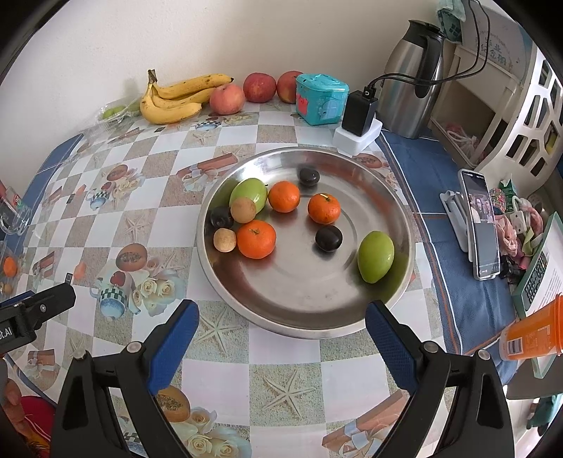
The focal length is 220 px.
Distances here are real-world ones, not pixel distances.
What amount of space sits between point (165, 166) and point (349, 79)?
0.48 metres

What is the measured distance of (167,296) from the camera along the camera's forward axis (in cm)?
20.3

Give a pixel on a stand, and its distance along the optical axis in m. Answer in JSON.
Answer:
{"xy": [456, 222], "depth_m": 0.256}

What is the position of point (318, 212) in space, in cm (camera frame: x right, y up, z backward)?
(4.2, 3.2, -23.0)

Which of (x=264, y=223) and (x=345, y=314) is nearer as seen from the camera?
(x=345, y=314)

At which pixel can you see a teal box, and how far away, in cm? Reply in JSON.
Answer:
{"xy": [320, 98], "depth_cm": 30.2}

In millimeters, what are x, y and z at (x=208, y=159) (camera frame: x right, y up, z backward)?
(-111, 127, -303)

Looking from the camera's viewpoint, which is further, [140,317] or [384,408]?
[140,317]

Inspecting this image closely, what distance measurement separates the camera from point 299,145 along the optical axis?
32.0 cm

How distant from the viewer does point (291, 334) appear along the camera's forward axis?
0.16 metres

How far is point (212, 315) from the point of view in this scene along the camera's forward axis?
19.7 cm

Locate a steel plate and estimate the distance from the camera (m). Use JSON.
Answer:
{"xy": [298, 310], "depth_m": 0.201}

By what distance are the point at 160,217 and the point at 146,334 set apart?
0.15 m

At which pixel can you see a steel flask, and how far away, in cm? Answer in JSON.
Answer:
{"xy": [401, 101], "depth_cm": 31.9}

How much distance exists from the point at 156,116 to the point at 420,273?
0.55m

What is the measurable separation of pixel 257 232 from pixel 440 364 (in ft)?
0.59

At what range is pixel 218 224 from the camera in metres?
0.21

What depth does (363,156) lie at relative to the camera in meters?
0.32

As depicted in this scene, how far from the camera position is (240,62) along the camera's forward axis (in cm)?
37.9

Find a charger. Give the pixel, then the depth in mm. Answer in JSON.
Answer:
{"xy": [358, 119], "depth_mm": 275}

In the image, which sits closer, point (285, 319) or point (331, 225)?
point (285, 319)

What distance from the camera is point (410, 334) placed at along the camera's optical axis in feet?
0.24

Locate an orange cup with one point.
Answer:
(532, 335)
